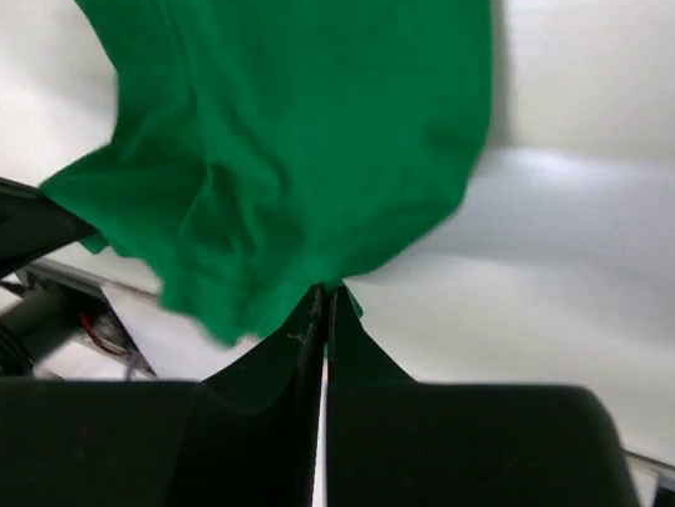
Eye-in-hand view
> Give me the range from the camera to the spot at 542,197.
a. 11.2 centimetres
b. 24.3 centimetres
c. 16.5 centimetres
c.
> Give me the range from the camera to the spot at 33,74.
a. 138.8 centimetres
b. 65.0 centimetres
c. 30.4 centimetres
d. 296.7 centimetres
c.
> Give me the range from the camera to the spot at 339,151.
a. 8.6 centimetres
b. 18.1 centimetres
b.
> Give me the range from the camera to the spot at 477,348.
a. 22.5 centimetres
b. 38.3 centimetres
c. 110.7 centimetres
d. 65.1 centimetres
a.
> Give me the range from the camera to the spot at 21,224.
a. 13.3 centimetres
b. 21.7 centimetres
b.
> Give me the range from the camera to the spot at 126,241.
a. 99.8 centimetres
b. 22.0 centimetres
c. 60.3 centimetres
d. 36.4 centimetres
b.
